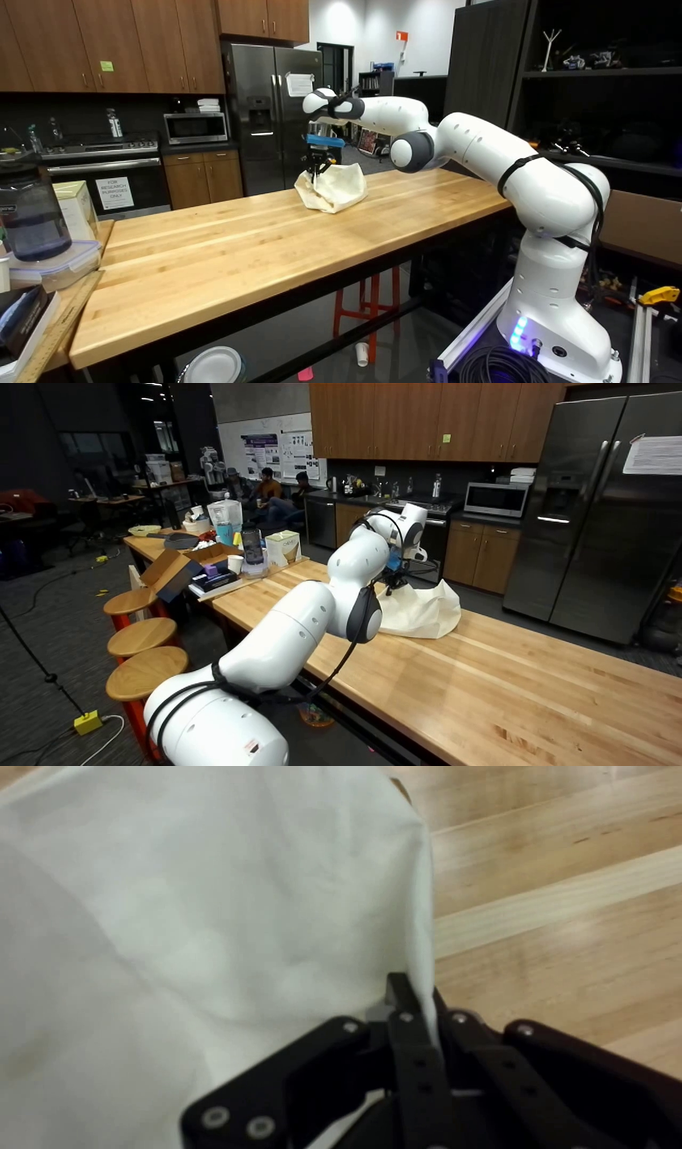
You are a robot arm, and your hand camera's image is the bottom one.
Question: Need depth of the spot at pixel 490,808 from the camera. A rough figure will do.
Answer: It's roughly 24 centimeters from the lens.

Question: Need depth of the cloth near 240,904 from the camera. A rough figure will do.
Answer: It's roughly 21 centimeters from the lens.

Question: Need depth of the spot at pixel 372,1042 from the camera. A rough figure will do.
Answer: It's roughly 12 centimeters from the lens.

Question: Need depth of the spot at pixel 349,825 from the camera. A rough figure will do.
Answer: It's roughly 20 centimeters from the lens.

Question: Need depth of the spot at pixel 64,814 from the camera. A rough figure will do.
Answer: It's roughly 19 centimeters from the lens.

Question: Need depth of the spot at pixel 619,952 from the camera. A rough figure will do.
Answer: It's roughly 29 centimeters from the lens.

